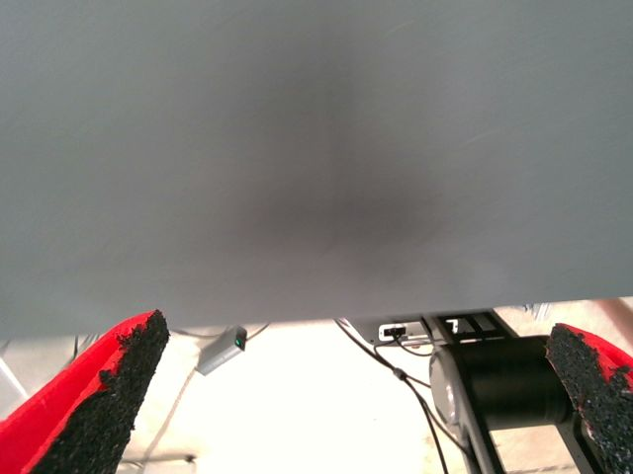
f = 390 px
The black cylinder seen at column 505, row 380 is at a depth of 50.9 cm.
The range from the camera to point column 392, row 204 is 20.9 cm.
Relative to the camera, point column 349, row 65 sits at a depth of 17.0 cm.
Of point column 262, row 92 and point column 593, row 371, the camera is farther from point column 262, row 92.
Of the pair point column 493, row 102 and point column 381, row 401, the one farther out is point column 381, row 401.
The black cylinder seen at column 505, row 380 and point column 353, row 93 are 47.8 cm apart.
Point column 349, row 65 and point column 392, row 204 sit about 7.5 cm from each other.
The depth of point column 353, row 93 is 17.6 cm.
